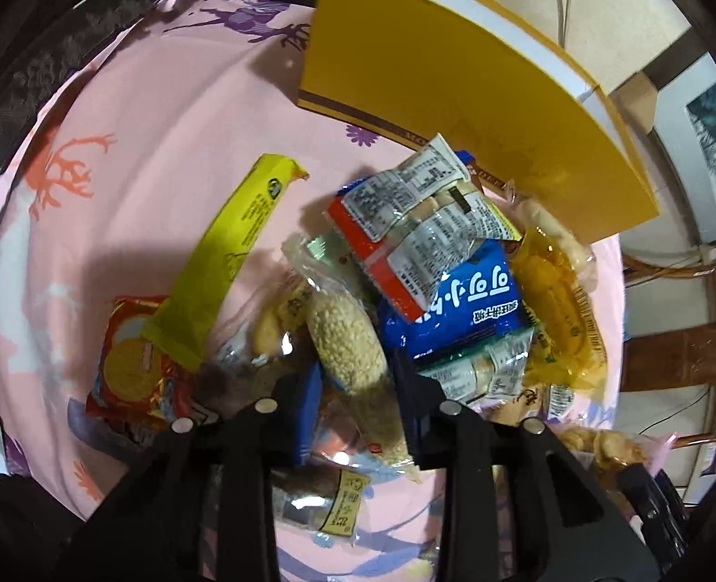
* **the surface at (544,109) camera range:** 12.1 centimeters
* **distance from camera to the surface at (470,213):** 11.4 centimeters
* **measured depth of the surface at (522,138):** 15.2 centimeters
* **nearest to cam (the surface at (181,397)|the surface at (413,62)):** The surface at (181,397)
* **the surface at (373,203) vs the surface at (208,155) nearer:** The surface at (373,203)
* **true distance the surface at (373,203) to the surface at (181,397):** 12.9 centimeters
